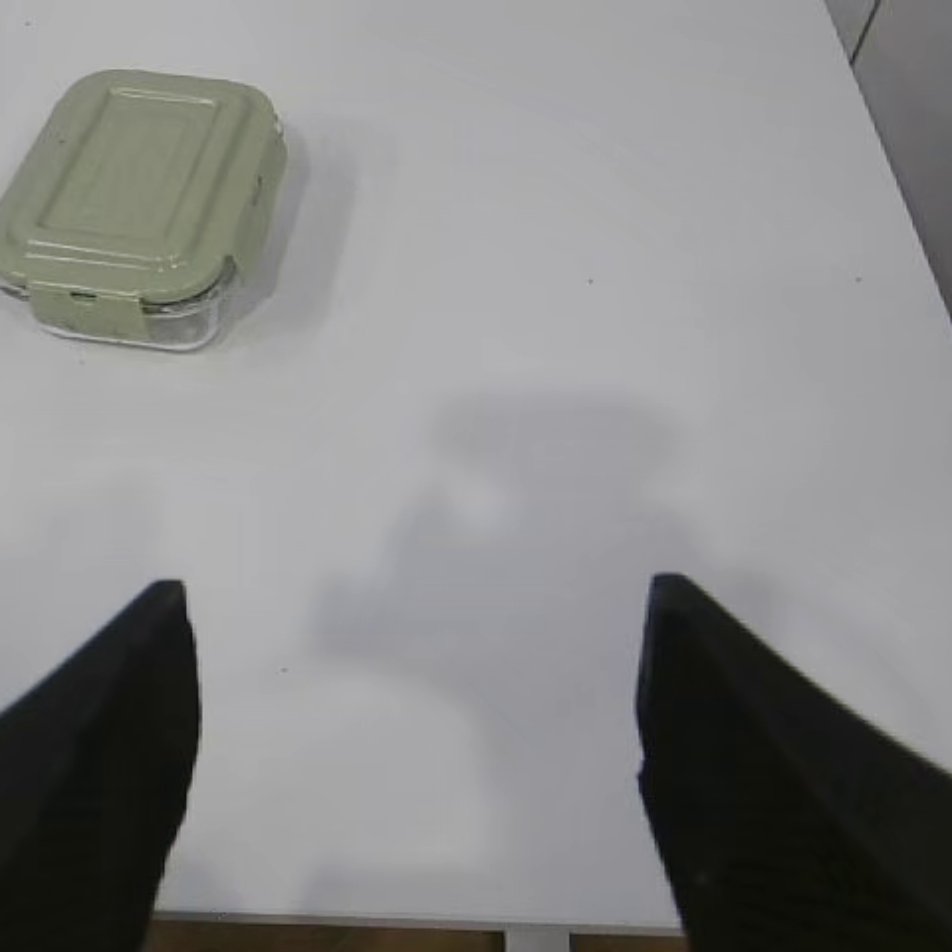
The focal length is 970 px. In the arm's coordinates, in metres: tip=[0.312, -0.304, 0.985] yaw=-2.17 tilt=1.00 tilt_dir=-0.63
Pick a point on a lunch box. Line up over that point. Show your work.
Lunch box: pixel (137, 203)
Going straight down, the gripper lands at: (371, 903)
Gap right in the picture ≈ -0.100 m
Gap up in the picture ≈ 0.260 m
Picture right, in the arm's axes = (cos(yaw), sin(yaw)) = (cos(-2.17), sin(-2.17)) = (-0.564, -0.826)
Picture up, in the arm's axes = (-sin(yaw), cos(yaw)) = (0.826, -0.564)
Move = gap right × picture right + gap up × picture up = -0.100 × (-0.564, -0.826) + 0.260 × (0.826, -0.564) = (0.271, -0.064) m
New position = tip + move = (0.312, -0.304) + (0.271, -0.064) = (0.583, -0.368) m
Length of the move = √(0.271² + (-0.064)²) = 0.278 m
Lined up before moving (within 0.02 m)? 0.278 ≥ 0.02, so no
